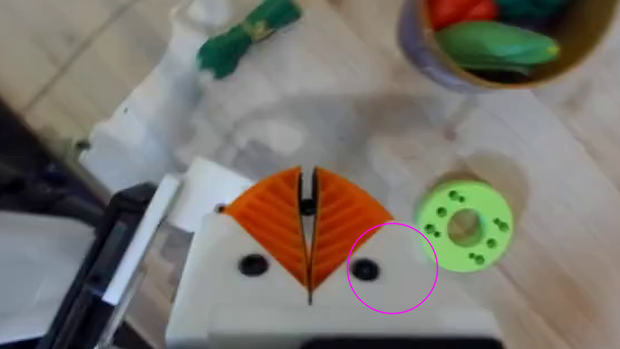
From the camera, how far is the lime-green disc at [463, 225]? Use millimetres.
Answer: The camera is 412 mm from the lime-green disc at [463, 225].
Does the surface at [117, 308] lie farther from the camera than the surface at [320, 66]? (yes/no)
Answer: No
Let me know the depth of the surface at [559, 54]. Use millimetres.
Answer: I'd say 307 mm.
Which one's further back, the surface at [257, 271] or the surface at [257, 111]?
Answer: The surface at [257, 111] is deeper.
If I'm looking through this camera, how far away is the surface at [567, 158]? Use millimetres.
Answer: The depth is 405 mm.
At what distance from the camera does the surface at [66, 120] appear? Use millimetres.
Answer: That's 389 mm.
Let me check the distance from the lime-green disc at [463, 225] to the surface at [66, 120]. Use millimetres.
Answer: roughly 400 mm
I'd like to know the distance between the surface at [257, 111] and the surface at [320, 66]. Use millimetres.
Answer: Somewhere around 73 mm.
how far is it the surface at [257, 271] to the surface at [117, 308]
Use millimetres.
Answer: I get 153 mm.
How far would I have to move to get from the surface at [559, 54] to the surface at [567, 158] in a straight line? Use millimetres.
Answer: Straight line: 138 mm.
